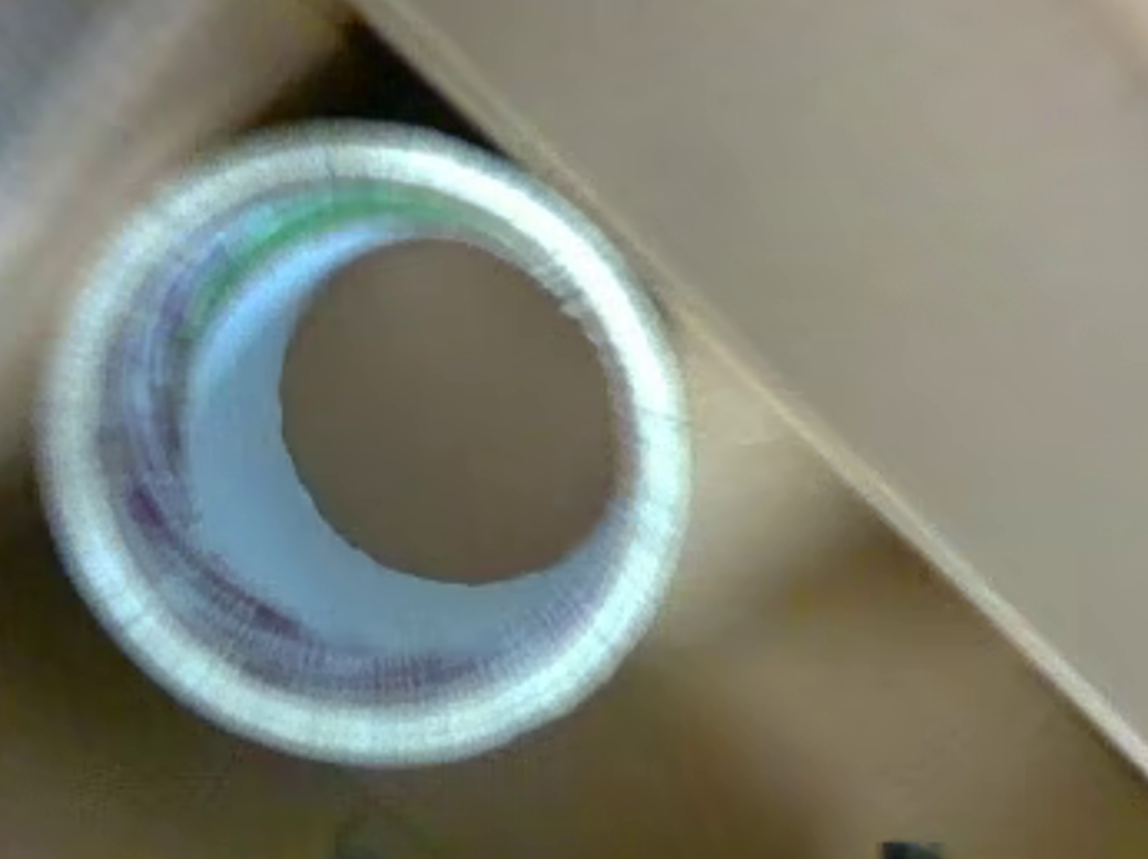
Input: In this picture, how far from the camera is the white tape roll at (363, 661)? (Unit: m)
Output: Approximately 0.194 metres.
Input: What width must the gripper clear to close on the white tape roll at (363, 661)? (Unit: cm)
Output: Probably around 9.5 centimetres.
